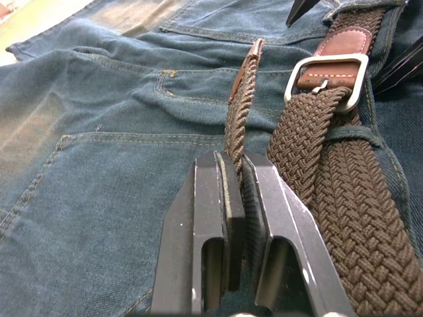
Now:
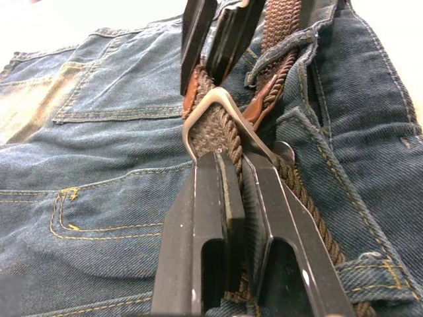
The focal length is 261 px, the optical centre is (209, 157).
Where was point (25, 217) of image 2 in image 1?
[133, 81]
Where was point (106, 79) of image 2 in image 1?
[208, 8]
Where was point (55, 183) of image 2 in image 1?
[158, 65]
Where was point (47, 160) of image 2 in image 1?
[155, 49]
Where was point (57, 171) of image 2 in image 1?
[162, 57]
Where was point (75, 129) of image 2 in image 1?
[176, 36]
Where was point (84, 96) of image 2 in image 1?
[188, 16]
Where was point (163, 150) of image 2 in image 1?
hidden
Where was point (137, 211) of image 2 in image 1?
[218, 90]
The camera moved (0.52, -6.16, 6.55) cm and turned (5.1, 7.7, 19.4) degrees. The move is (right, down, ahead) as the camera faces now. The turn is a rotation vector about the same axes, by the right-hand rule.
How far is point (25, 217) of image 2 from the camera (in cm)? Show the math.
Match in image 1: (133, 81)
Lens distortion: small
Without the rotation = (133, 81) rotated by (-5.1, -7.7, -19.4) degrees = (77, 138)
Parallax in y = 138 - 217 = -79 px
Pixels from centre = 138 - 157 = -19 px
Depth = (focal length · move down - pixels from centre · move ahead) / parallax = (261 · (-6.16) - (-19) · 6.55) / (-79) = (-1607.76 - (-124.45)) / (-79) = -1483.31 / (-79) = 18.8 cm
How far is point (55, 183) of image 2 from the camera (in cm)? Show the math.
Match in image 1: (158, 65)
Lens distortion: small
Without the rotation = (158, 65) rotated by (-5.1, -7.7, -19.4) degrees = (98, 115)
Parallax in y = 115 - 183 = -68 px
Pixels from centre = 115 - 157 = -42 px
Depth = (focal length · move down - pixels from centre · move ahead) / parallax = (261 · (-6.16) - (-42) · 6.55) / (-68) = (-1607.76 - (-275.1)) / (-68) = -1332.66 / (-68) = 19.6 cm
